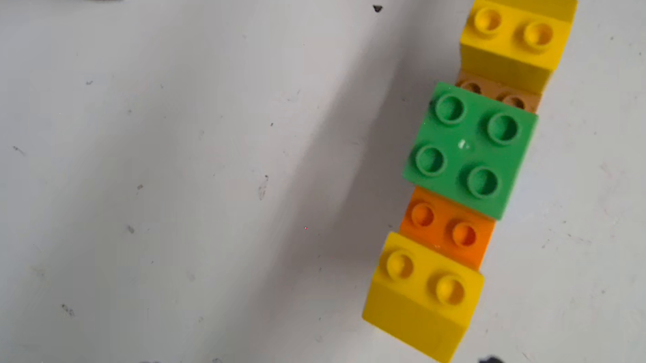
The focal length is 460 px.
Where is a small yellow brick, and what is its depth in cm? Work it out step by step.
Location: (425, 293)
Opposite edges: (400, 339), (441, 254)
Apparent size = √((441 - 400)² + (339 - 254)²) = 94 px
True size ≈ 3.1 cm
Distance = focal length × true size / apparent size = 460 × 3.1 / 94 = 15.2 cm
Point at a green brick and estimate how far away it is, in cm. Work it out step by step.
Location: (474, 136)
Opposite edges: (450, 199), (489, 99)
Apparent size = √((489 - 450)² + (199 - 99)²) = 107 px
True size ≈ 3.1 cm
Distance = focal length × true size / apparent size = 460 × 3.1 / 107 = 13.3 cm
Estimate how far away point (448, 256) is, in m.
0.143
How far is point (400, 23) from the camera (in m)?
0.257
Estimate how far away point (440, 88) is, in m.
0.144
